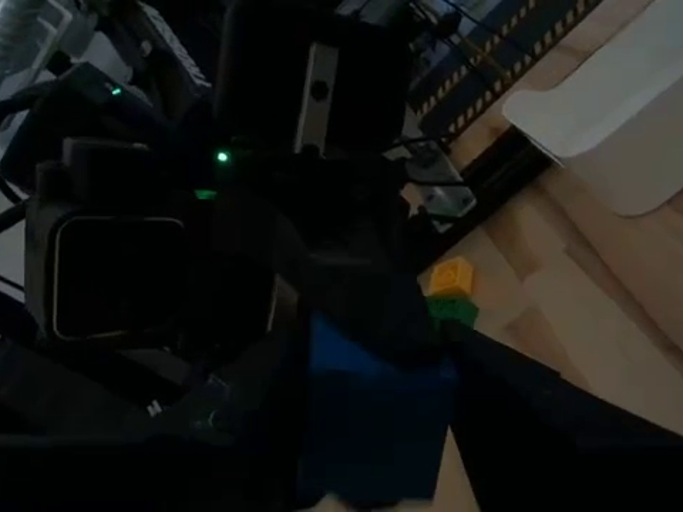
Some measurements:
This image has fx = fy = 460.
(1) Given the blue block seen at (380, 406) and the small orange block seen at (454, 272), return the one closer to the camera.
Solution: blue block
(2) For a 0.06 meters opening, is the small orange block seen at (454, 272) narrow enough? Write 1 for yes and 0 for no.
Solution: 1
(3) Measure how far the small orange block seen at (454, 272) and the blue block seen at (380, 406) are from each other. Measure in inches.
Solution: 14
